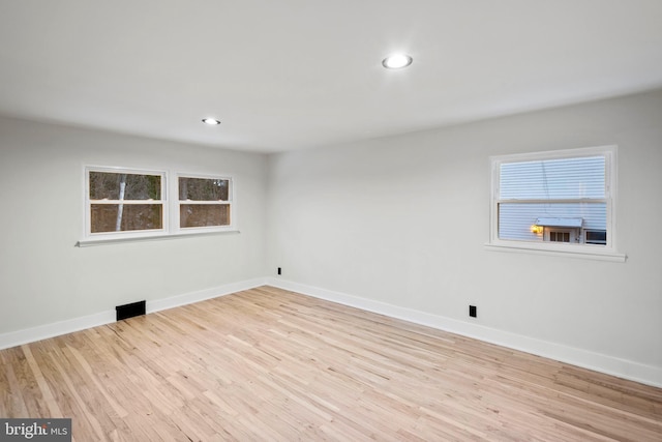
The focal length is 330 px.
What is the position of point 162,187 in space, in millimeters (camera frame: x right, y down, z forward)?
(-2367, -466, 4578)

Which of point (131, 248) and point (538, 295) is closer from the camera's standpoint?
point (538, 295)

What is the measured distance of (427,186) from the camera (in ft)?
12.7

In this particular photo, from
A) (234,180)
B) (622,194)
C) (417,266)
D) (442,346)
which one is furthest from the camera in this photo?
(234,180)

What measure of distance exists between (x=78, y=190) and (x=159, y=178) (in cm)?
98

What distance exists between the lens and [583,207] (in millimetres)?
2957

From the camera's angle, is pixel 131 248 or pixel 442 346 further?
pixel 131 248

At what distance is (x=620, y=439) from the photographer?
2.03 m

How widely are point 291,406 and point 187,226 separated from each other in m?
3.38

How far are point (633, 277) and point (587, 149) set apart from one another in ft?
3.78

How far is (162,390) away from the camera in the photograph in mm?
2566

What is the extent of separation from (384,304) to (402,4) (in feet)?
11.8

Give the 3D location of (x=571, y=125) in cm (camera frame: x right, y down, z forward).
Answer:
(219, -87, 296)

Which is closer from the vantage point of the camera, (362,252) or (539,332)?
(539,332)

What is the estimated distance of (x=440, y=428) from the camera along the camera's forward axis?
84.1 inches

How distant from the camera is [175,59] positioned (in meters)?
2.01

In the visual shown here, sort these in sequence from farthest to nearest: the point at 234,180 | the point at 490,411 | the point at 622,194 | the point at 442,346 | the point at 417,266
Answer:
the point at 234,180 → the point at 417,266 → the point at 442,346 → the point at 622,194 → the point at 490,411

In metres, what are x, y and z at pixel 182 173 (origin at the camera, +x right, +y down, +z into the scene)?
(-2.17, -0.69, 4.74)

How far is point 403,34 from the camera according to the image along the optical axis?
1714mm

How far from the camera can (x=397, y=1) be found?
1447 millimetres

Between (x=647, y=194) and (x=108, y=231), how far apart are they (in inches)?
220

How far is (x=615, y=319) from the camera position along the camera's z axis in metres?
2.81

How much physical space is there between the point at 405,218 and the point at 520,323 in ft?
5.40
